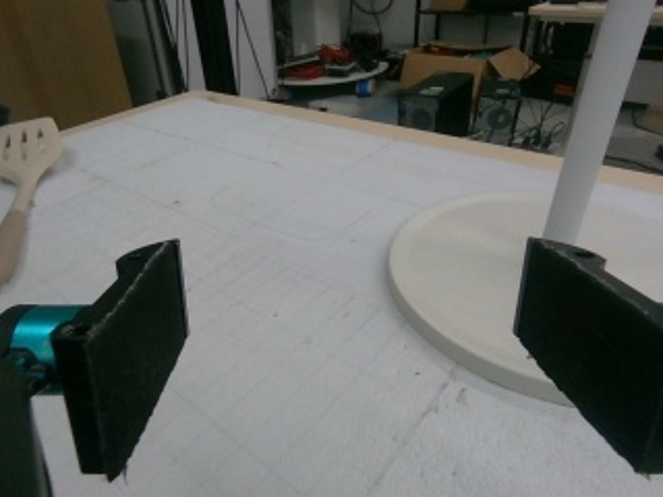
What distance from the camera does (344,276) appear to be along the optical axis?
315mm

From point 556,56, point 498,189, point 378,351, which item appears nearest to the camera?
point 378,351

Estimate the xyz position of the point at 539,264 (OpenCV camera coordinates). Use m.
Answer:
(0.044, 0.003, 0.098)

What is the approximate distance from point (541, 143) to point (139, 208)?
2084 mm

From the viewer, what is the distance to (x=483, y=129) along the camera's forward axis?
176.8cm

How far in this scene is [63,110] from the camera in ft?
5.795

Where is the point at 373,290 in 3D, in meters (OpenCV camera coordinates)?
(0.028, 0.028, 0.301)

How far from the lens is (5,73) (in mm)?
1578

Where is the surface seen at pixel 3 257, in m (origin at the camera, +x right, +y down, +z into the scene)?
(-0.247, 0.007, 0.323)

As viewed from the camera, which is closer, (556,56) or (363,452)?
(363,452)

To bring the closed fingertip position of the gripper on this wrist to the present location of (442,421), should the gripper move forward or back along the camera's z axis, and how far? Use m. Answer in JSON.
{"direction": "forward", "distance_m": 0.106}

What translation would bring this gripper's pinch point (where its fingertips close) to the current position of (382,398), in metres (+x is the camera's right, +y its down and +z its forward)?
(0.023, 0.070, 0.118)

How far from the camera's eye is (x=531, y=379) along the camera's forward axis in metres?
0.226

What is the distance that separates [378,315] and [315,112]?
0.426 m

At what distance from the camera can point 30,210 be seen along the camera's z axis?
41.6 cm

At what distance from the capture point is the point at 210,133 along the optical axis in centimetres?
57.9

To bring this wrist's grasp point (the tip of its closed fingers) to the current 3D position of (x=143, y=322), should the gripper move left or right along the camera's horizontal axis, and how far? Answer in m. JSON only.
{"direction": "left", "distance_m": 0.036}

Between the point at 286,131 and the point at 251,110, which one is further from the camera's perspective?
the point at 251,110

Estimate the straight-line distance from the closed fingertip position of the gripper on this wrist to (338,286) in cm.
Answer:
19.4

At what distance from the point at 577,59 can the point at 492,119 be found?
1272 millimetres

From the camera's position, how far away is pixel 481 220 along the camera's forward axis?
1.149ft

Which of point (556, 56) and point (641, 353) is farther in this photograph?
point (556, 56)

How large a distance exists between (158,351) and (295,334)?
7.35 inches

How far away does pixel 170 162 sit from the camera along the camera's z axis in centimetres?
50.4

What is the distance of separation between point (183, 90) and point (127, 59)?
105.6cm

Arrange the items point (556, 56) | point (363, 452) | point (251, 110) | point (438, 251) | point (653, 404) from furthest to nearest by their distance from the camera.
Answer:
point (556, 56), point (251, 110), point (438, 251), point (363, 452), point (653, 404)

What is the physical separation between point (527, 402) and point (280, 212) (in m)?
0.245
